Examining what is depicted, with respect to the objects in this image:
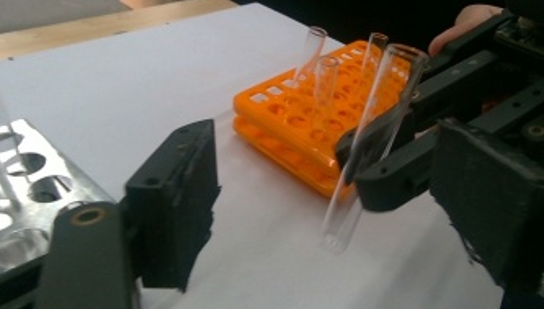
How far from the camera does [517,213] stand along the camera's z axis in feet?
0.234

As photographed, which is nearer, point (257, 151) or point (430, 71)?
point (430, 71)

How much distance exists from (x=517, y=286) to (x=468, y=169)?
0.028 m

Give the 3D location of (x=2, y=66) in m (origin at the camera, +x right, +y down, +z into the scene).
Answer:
(-0.276, -0.091, 0.371)

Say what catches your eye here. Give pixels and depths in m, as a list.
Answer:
- orange rack [303, 126]: 0.300 m

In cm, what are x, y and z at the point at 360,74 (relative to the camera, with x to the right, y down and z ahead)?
(9.7, -8.8, 38.3)

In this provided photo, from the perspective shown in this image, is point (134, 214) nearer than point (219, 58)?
Yes

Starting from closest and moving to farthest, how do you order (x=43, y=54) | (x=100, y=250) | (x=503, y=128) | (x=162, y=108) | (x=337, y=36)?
1. (x=100, y=250)
2. (x=503, y=128)
3. (x=162, y=108)
4. (x=43, y=54)
5. (x=337, y=36)

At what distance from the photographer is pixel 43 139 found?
0.204m

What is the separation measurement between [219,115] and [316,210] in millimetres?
146

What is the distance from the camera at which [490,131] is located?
134 millimetres

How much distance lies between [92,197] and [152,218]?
0.124 m

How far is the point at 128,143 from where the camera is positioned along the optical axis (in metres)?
0.317

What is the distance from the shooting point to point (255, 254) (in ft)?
0.838

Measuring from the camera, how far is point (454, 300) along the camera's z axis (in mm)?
250

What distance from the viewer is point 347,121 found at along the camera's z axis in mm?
316

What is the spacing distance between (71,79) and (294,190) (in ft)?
0.859

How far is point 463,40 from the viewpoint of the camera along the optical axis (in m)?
0.172
